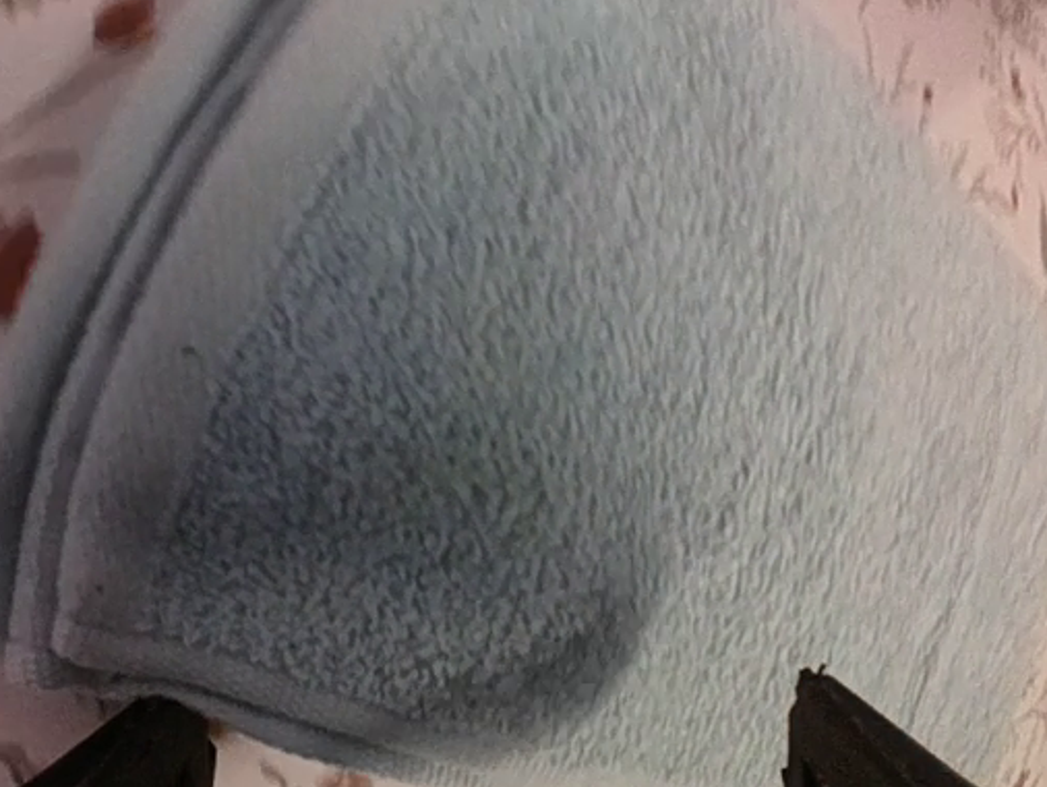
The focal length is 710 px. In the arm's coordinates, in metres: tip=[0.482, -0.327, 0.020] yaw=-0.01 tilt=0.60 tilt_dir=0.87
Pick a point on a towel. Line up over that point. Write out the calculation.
Towel: at (512, 371)
Where the gripper would land: (449, 673)
Error right in the image ≈ 0.011 m
Error up in the image ≈ 0.051 m
Image right, in the arm's axes = (cos(yaw), sin(yaw)) = (cos(-0.01), sin(-0.01)) = (1.000, -0.010)
Image up, in the arm's axes = (-sin(yaw), cos(yaw)) = (0.010, 1.000)
Move = error right × image right + error up × image up = 0.011 × (1.000, -0.010) + 0.051 × (0.010, 1.000) = (0.012, 0.051) m
Goal = tip + move = (0.482, -0.327) + (0.012, 0.051) = (0.494, -0.276) m
Distance to move = √(0.012² + 0.051²) = 0.052 m
Already lined up (within 0.02 m)? 0.052 ≥ 0.02, so no
